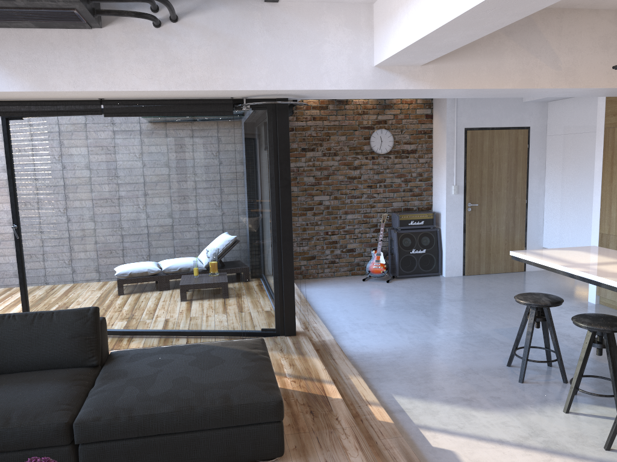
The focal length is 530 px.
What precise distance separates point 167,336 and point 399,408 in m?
2.29

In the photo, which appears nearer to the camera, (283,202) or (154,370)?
(154,370)

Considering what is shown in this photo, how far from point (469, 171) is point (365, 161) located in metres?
1.48

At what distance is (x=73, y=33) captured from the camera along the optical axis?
3.62 meters

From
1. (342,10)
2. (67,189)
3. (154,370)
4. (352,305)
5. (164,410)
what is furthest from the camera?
(352,305)

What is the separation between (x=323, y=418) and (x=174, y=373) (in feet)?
3.03

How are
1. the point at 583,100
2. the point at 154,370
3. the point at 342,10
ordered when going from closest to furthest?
the point at 154,370, the point at 342,10, the point at 583,100

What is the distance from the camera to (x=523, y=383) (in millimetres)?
4076

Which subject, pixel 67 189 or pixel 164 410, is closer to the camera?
pixel 164 410

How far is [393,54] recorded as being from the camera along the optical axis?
11.8ft

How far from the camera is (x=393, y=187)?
7.92m

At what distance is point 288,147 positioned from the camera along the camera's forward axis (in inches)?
177

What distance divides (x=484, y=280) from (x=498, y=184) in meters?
1.42

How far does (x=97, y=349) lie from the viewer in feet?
10.5

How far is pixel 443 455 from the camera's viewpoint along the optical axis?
3.13 metres

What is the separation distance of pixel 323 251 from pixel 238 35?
14.5ft

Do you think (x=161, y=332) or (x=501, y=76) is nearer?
(x=501, y=76)

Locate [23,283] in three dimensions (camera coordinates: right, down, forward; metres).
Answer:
(-2.64, 0.41, 4.96)

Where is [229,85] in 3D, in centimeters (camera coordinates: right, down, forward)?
(-57, -111, 385)

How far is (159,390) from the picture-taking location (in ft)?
9.07

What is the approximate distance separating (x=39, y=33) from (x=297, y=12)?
1.77 m

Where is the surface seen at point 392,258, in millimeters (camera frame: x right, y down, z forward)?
(1233, 282, 7840)

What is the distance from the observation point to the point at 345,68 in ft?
13.1
